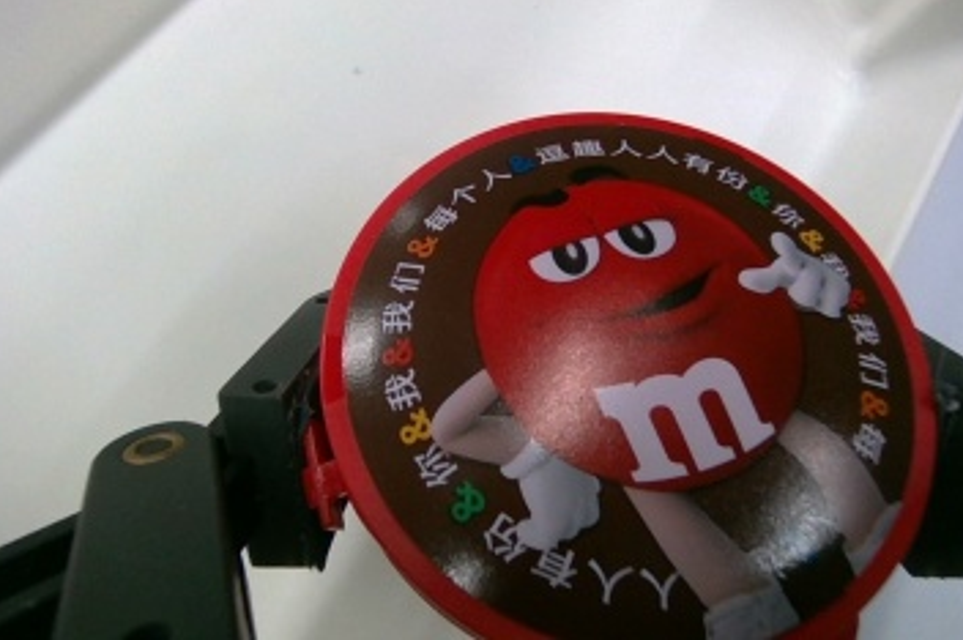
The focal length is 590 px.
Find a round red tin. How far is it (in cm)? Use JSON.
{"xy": [619, 381], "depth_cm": 7.0}
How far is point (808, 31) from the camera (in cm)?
18.3
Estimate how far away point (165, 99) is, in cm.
16.0
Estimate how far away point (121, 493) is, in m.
0.059
